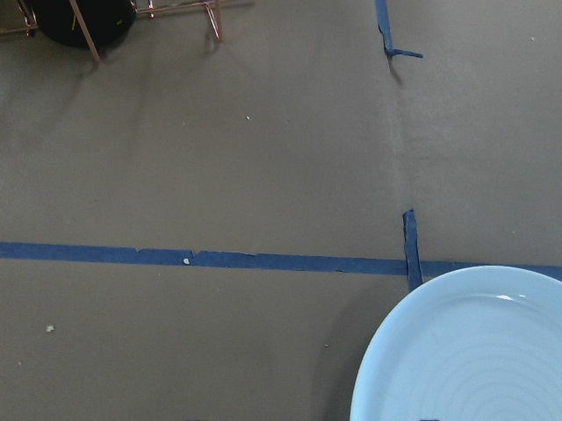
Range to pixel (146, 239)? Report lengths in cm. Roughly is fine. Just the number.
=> 24
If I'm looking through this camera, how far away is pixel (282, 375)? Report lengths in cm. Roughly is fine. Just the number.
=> 22
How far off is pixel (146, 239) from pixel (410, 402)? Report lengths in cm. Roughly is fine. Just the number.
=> 17
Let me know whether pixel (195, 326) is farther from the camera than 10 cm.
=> Yes
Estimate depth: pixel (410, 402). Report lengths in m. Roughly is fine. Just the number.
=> 0.22
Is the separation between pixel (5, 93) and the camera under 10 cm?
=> No
